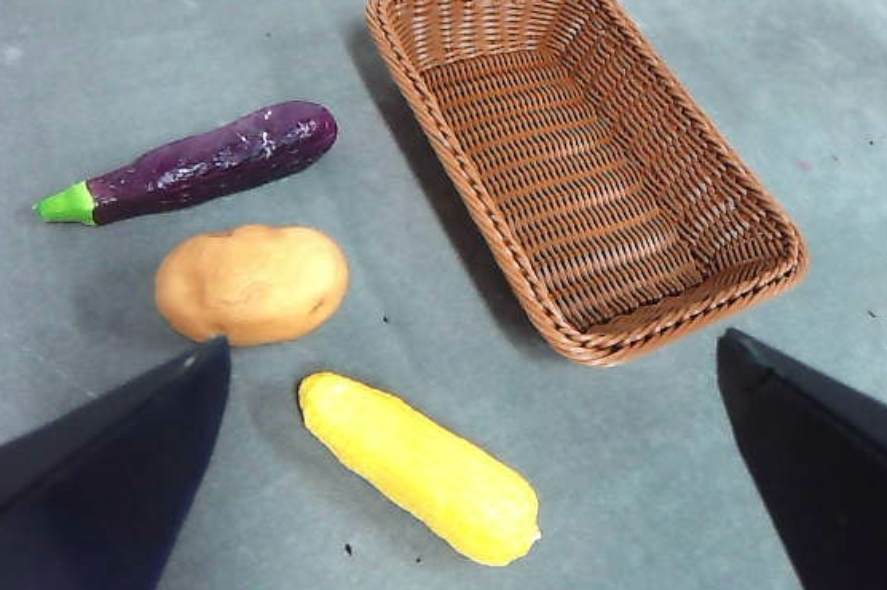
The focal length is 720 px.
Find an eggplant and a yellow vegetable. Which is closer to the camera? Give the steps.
Eggplant: at (278, 141), depth ≈ 43.2 cm
Yellow vegetable: at (466, 495), depth ≈ 32.9 cm
Compare the depths: 32.9 < 43.2
Closer to the camera: yellow vegetable
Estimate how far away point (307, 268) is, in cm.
36.3
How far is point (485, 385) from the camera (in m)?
0.413
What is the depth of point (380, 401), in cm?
35.8
